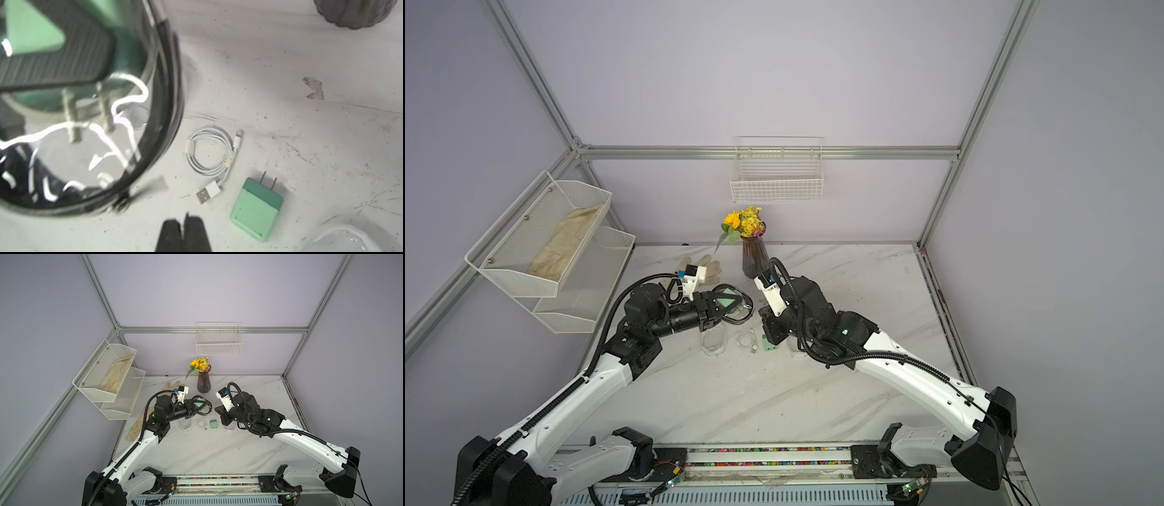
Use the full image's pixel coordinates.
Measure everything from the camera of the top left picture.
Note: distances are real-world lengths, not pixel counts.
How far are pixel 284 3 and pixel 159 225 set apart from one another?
336mm

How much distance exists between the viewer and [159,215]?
37.3 cm

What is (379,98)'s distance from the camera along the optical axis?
1.298ft

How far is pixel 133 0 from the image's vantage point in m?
0.099

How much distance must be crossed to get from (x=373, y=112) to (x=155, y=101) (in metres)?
0.363

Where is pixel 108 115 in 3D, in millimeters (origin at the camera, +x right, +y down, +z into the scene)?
(-31, -4, 102)

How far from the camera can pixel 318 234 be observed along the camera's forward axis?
1.155 feet

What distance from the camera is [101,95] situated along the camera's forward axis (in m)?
0.101

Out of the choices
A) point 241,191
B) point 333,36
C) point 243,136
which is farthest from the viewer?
point 333,36

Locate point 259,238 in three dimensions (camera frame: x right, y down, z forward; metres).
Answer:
(0.056, 0.098, 0.335)

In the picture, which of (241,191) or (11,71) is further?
(241,191)

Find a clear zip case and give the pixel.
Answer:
[79, 133]

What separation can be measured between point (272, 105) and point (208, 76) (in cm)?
9.1

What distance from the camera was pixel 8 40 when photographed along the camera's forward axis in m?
0.099

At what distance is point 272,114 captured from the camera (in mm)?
400

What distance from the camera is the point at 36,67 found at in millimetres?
87

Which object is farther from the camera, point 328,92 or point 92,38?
point 328,92

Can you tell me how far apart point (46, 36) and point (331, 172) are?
34.9cm
